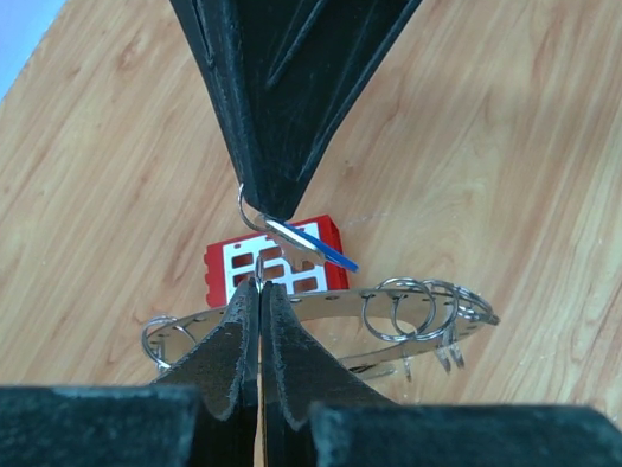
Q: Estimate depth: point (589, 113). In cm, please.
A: approx. 36.6 cm
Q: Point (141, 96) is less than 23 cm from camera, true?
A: nope
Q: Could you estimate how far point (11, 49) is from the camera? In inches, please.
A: approx. 23.1 in
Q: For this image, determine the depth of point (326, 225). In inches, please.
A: approx. 14.2 in
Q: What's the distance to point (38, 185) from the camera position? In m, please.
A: approx. 0.507 m
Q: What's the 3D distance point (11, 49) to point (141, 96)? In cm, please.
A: approx. 22.3 cm
